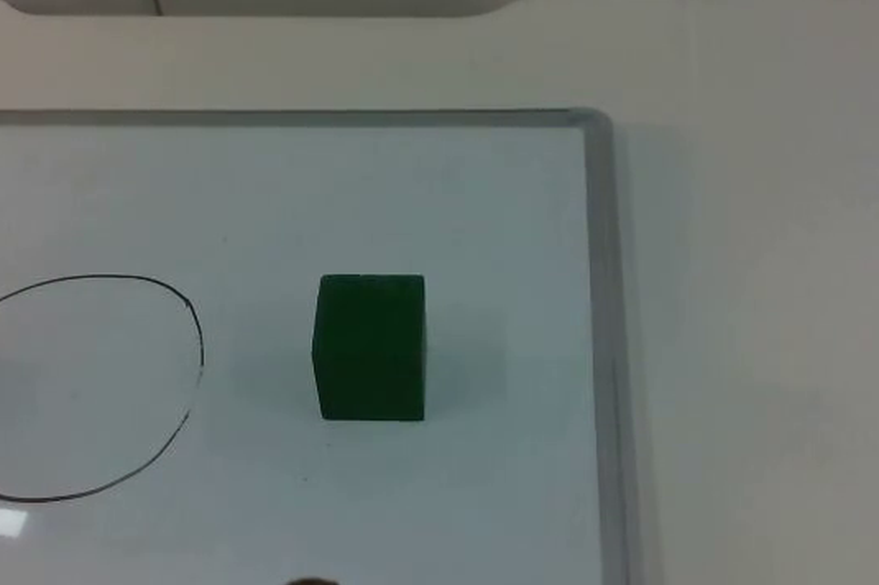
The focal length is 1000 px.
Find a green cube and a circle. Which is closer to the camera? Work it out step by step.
Green cube: at (372, 347), depth ~ 42.8 cm
Circle: at (63, 385), depth ~ 49.9 cm
Depths: 42.8 < 49.9
Answer: green cube
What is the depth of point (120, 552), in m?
0.435
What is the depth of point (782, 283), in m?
0.508
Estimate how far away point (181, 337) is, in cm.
51.3
